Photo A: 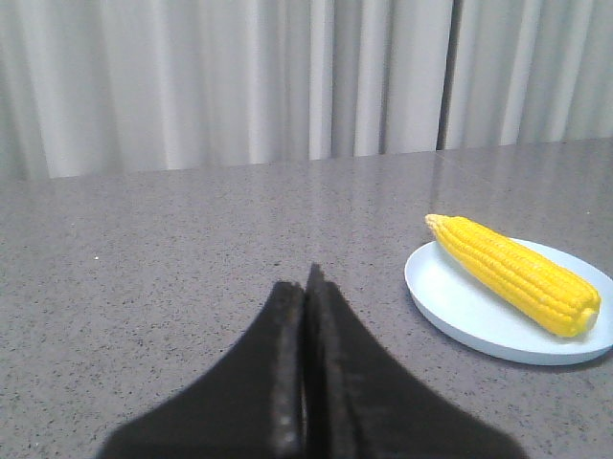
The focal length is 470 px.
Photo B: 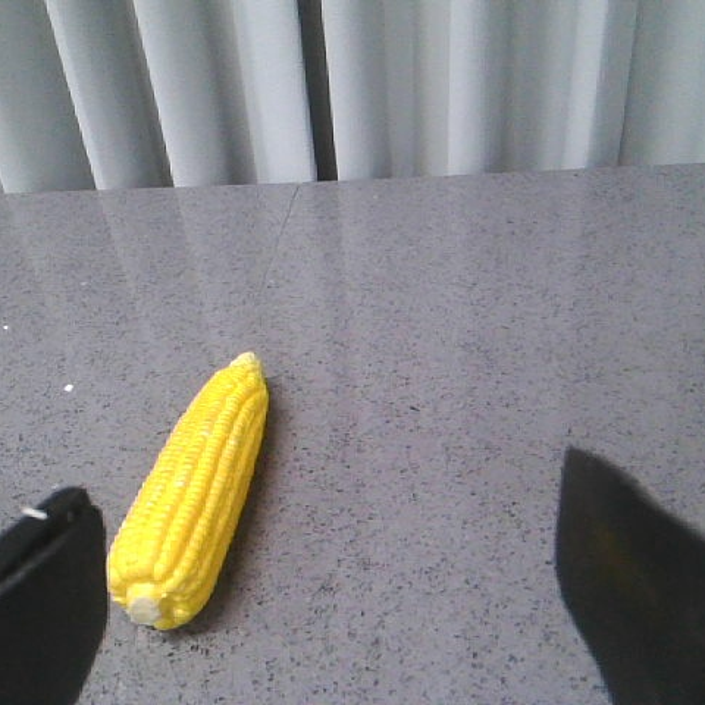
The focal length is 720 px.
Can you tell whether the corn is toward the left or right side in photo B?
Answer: Left.
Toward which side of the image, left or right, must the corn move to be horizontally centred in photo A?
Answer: Left.
